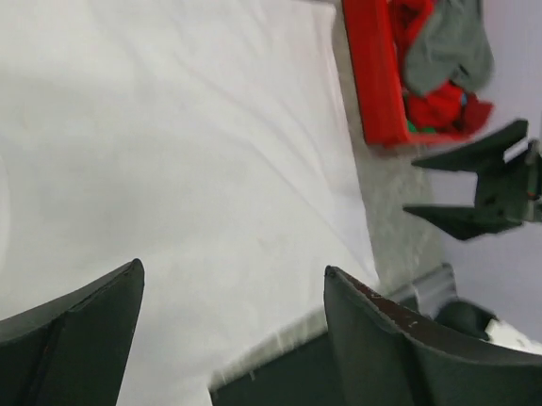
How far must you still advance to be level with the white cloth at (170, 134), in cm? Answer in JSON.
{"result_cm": 23.3}
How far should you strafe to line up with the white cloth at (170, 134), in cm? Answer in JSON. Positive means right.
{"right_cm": -7.6}
